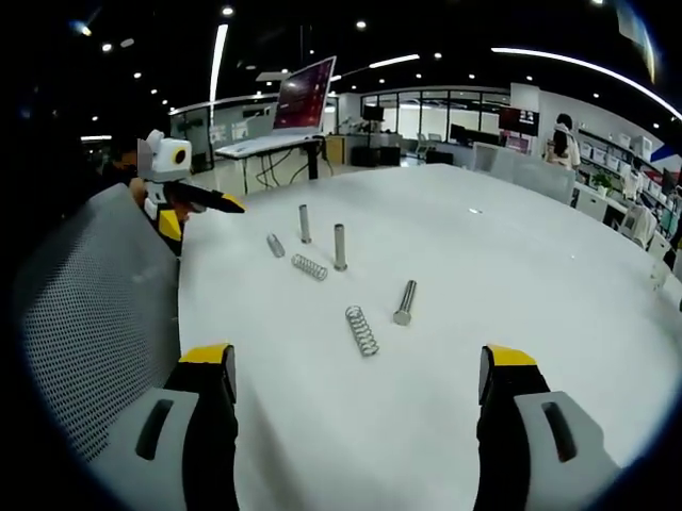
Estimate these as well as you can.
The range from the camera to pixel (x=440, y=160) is 160.2 inches.
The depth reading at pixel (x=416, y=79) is 169.4 inches.
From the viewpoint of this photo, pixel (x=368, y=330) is 8.1 inches away.
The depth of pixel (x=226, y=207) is 12.8 inches.
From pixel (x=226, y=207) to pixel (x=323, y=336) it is 10.4 inches.
